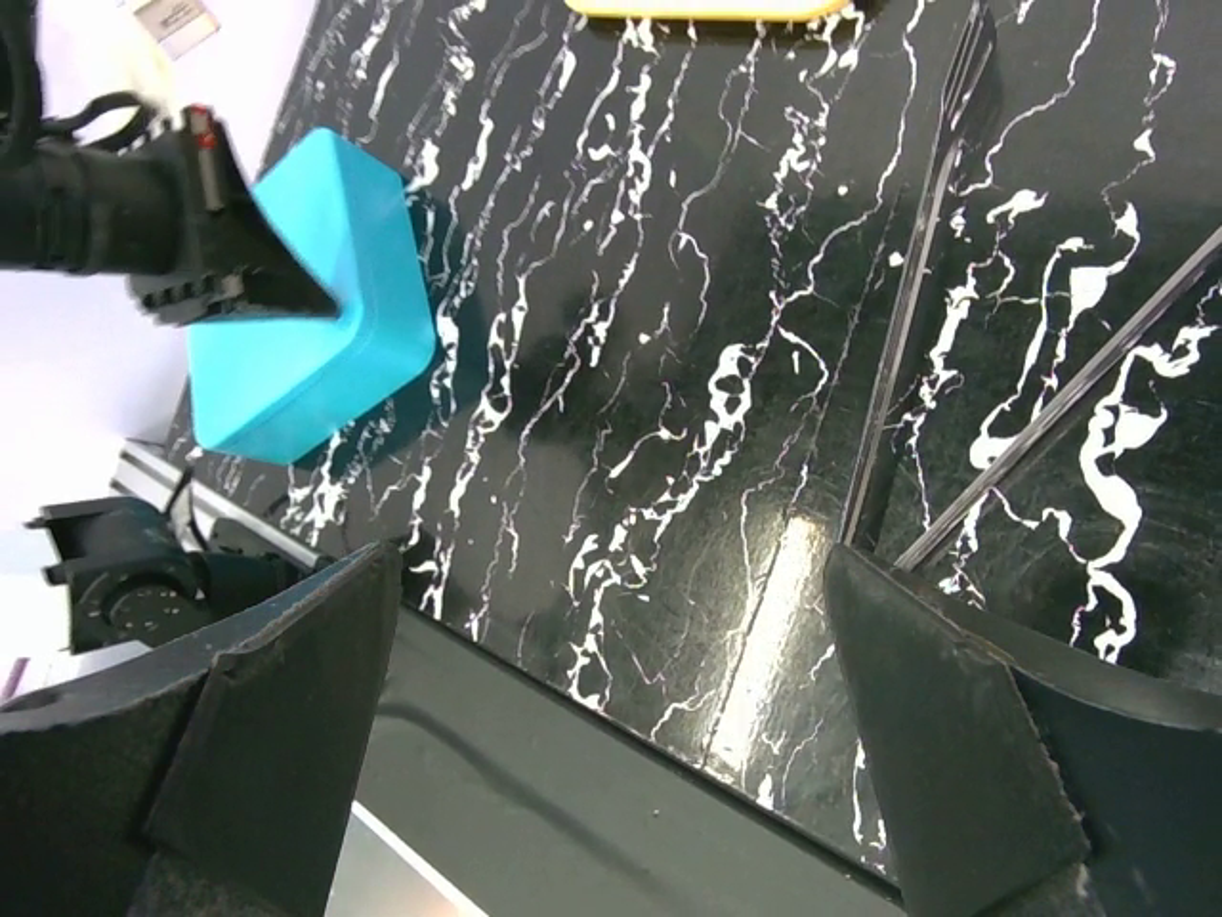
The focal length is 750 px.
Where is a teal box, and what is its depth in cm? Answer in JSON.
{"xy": [277, 383], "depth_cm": 48.8}
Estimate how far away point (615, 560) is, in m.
0.399
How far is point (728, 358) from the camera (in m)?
0.385
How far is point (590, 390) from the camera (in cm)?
42.9
